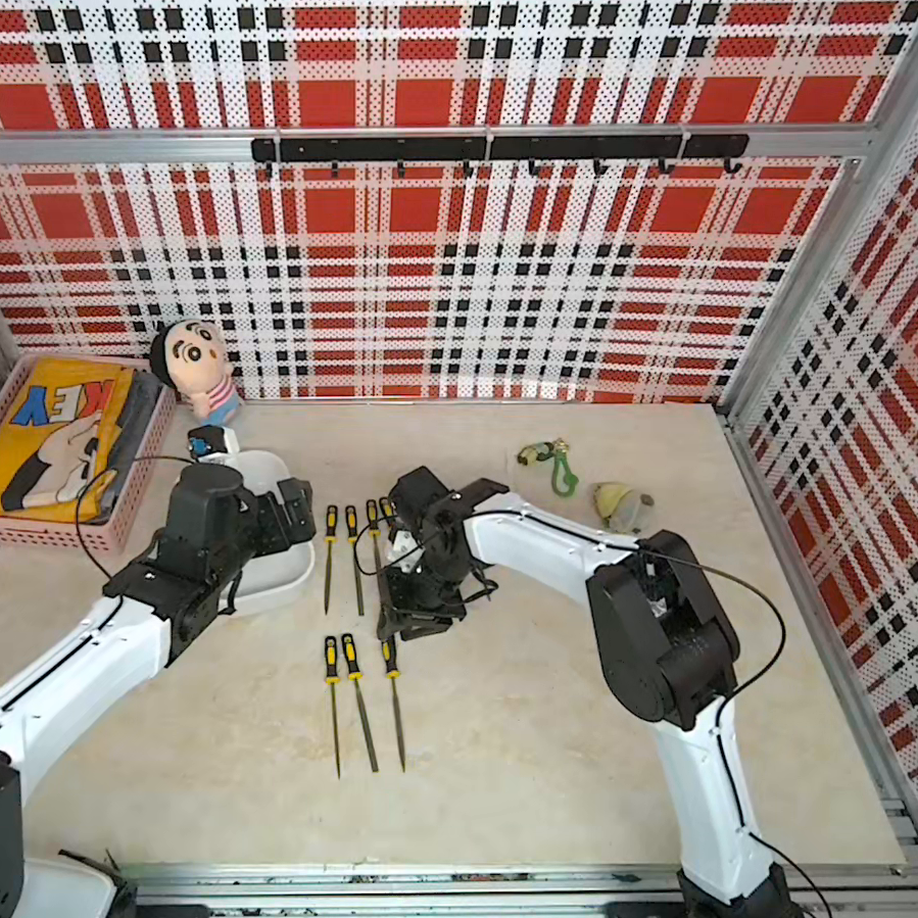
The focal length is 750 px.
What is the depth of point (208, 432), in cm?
75.4
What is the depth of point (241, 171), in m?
0.97
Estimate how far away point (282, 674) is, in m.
0.94
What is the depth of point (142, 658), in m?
0.57
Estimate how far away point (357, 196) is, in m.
1.00
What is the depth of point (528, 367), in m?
1.25
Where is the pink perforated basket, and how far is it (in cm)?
(45, 450), 108.6 cm
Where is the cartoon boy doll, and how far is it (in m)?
(187, 355), 1.104 m
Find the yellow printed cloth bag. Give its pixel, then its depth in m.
(56, 443), 1.091 m
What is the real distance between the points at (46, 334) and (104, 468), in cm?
28.7
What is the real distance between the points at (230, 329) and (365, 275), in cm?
23.5
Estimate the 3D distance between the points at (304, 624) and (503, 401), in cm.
53.8
